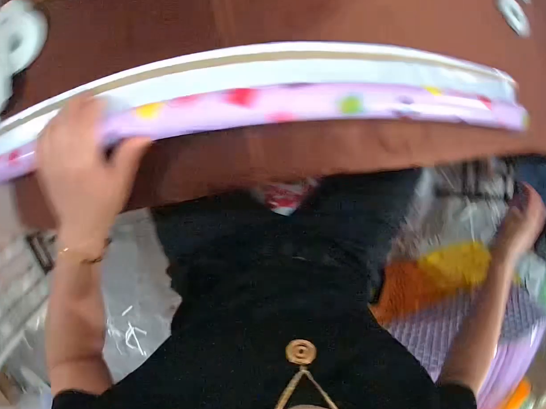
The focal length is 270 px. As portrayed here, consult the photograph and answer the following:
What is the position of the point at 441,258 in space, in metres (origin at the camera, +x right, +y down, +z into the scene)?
(0.844, 0.250, 1.135)

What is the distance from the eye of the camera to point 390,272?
1076mm

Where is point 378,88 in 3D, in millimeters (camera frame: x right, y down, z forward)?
(93, -99, 207)

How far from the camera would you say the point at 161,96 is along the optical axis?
19.7cm

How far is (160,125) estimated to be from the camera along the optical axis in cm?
19.9

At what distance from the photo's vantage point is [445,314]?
2.343 ft

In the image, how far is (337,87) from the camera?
0.674 feet

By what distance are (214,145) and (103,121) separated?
0.103m

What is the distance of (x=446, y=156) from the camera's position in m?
0.267

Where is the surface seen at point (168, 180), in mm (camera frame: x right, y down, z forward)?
(-98, -24, 241)

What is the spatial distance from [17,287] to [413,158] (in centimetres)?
85.2

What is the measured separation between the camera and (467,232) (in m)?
1.192

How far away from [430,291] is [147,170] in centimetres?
104.3

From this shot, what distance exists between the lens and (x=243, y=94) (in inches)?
7.90

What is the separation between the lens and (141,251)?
1063 mm

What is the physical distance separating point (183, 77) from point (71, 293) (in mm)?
246
